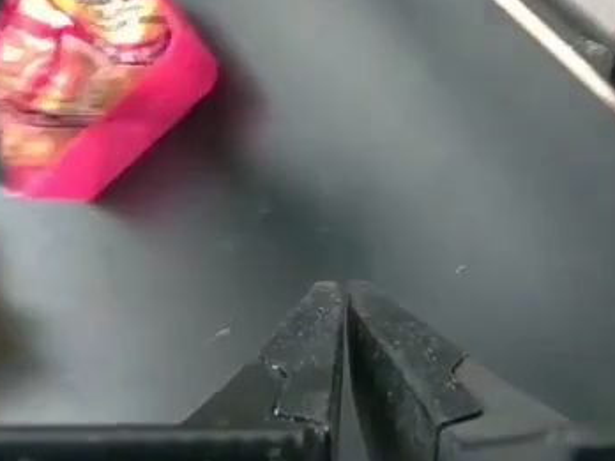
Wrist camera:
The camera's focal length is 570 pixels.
Along the camera's viewing axis, the surface at <387, 73> is 15 in out.
The z-distance from the camera to the surface at <36, 267> is 20 in.
In this photo, of the surface at <184, 204> and the surface at <75, 76>, the one closer to the camera is the surface at <75, 76>.
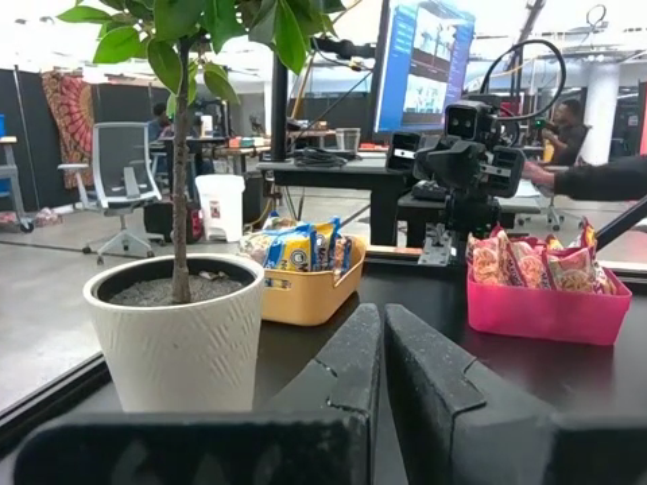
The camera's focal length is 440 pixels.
Along the camera's viewing axis, the surface at <86, 205> is 149 in out.
The z-distance from the camera to the surface at <596, 337> is 20 in.
In this photo, of the surface at <59, 253> and the surface at <27, 169>, the one closer to the camera is the surface at <59, 253>.
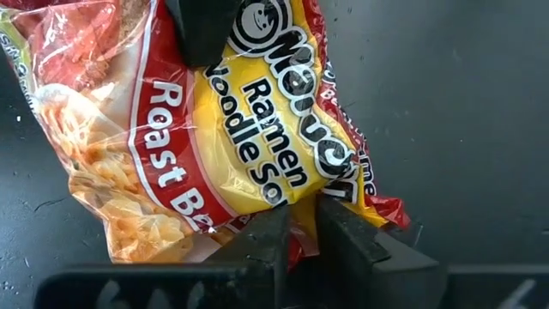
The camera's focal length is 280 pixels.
Along the camera's viewing axis, the surface at <182, 51> is 3 in out.
The z-distance from the camera to the surface at <74, 203> is 5 in.
In this photo, of the surface at <155, 62> and the surface at <94, 233>, the one closer to the camera is the surface at <155, 62>.
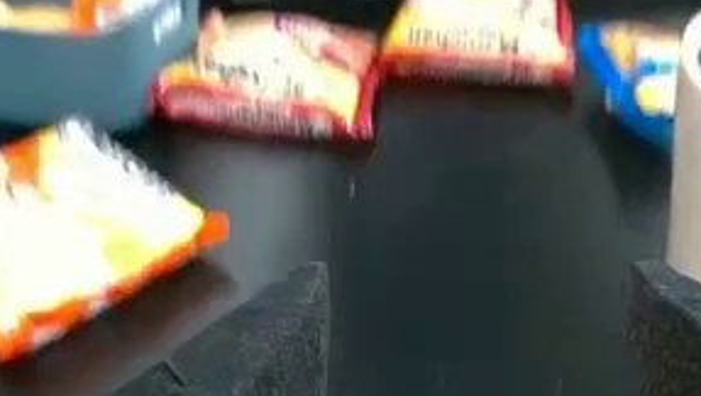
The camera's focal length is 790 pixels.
Along the camera's viewing axis, the surface at <335, 279> is 16 in out.
The z-distance from the camera to the surface at <497, 25> is 22 in.
In this photo, of the surface at <477, 350> and the surface at <79, 86>, the one closer to the camera is the surface at <477, 350>.
